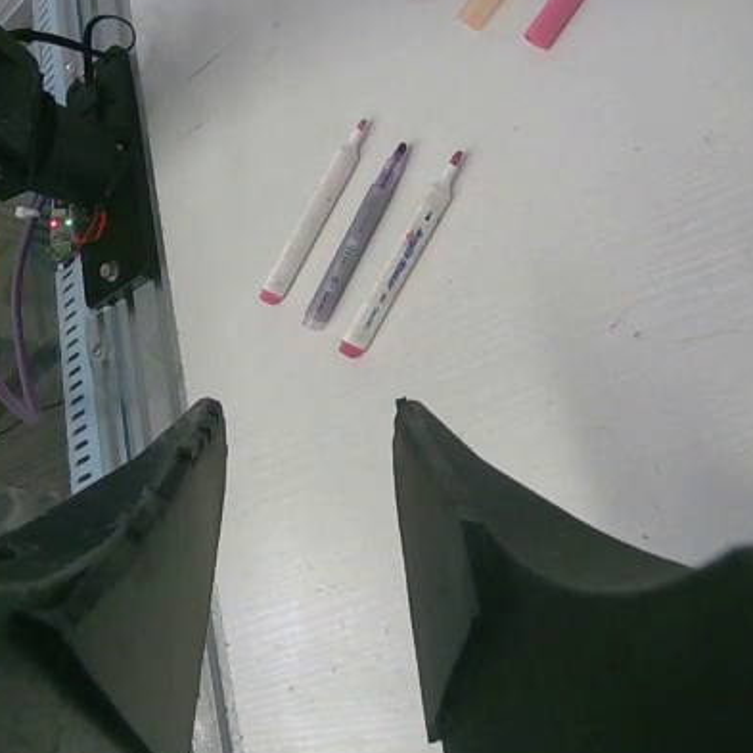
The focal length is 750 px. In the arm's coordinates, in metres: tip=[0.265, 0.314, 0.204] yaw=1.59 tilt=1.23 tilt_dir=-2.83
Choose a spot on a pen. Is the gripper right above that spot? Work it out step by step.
Pen: at (380, 192)
Spot straight below the gripper: (606, 464)
Offset right in the image ≈ -0.096 m
Offset up in the image ≈ 0.137 m
Image right, in the arm's axes = (cos(yaw), sin(yaw)) = (cos(1.59), sin(1.59)) = (-0.019, 1.000)
Image up, in the arm's axes = (-sin(yaw), cos(yaw)) = (-1.000, -0.019)
Move = offset right * image right + offset up * image up = -0.096 * (-0.019, 1.000) + 0.137 * (-1.000, -0.019) = (-0.135, -0.099) m
Goal = tip + move = (0.265, 0.314) + (-0.135, -0.099) = (0.130, 0.215) m
Length of the move = sqrt((-0.135)^2 + (-0.099)^2) = 0.167 m
Lined up (within 0.02 m)? 0.167 >= 0.02, so no
